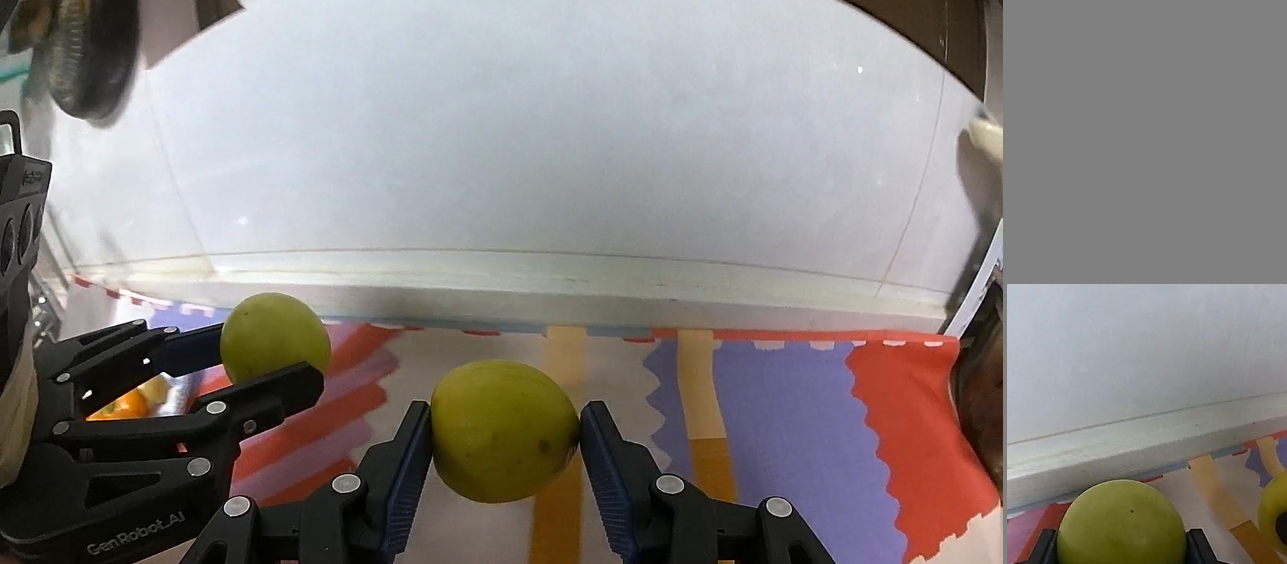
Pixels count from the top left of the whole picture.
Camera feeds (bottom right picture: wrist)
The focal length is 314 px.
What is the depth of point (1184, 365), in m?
0.235
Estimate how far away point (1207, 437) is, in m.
0.277
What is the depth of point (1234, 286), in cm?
20.3
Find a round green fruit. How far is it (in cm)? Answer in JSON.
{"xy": [1120, 544], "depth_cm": 9.4}
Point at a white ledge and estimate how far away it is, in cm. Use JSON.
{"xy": [1022, 467], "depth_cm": 22.4}
